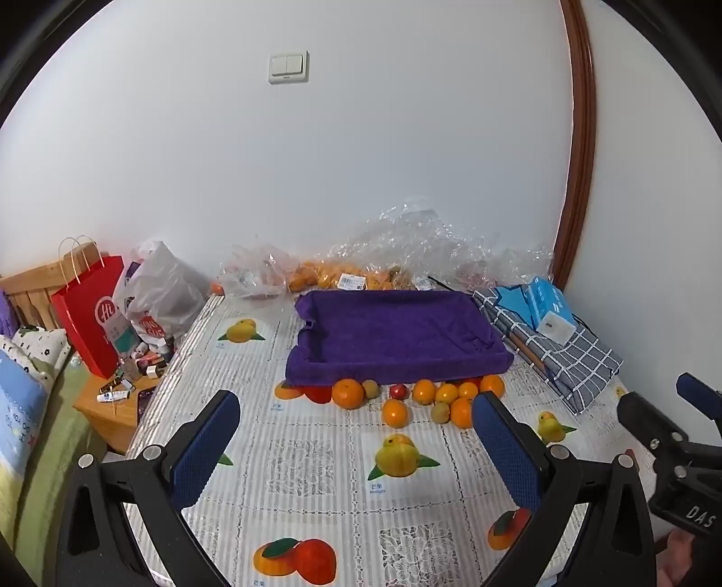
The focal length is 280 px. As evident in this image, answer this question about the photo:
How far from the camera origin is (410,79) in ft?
1.49

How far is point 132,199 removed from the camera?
53.6 cm

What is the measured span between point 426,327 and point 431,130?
1.491ft

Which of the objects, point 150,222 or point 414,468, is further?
point 150,222

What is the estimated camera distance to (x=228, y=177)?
55.6 centimetres

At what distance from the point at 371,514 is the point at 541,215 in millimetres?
831

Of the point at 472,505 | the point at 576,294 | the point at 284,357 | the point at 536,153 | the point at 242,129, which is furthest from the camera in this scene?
the point at 576,294

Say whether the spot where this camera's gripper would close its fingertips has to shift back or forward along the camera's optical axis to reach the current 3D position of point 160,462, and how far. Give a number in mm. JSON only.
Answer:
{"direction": "back", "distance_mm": 74}

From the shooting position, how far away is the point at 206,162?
526 millimetres

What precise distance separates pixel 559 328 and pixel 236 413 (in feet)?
1.90

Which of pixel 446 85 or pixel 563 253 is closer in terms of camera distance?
pixel 446 85

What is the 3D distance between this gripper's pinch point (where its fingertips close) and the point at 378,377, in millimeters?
267

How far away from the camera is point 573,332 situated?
0.44 meters

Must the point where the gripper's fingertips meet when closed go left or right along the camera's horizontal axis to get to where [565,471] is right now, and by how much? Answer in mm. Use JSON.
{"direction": "right", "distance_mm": 60}

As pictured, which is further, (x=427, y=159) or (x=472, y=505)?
(x=427, y=159)

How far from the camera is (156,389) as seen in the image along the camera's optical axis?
1.132ft

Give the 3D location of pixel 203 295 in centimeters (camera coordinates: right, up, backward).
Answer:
(-44.3, 5.1, -71.6)

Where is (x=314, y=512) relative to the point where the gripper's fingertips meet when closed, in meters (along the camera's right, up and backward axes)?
(-0.043, -0.175, -0.105)

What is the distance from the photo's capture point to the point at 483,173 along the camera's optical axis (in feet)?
1.92

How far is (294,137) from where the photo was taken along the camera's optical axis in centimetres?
52.4

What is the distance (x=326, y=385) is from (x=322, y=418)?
0.183 feet

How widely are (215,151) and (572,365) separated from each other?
0.90 meters

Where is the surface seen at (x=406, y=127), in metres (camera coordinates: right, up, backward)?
(0.115, 0.426, -0.524)

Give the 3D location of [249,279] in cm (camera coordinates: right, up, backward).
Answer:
(-18.7, 5.9, -45.9)

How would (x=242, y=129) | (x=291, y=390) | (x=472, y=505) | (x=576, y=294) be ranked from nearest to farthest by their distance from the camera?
(x=472, y=505)
(x=291, y=390)
(x=242, y=129)
(x=576, y=294)

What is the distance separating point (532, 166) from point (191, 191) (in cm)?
90.0

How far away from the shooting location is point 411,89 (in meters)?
0.47
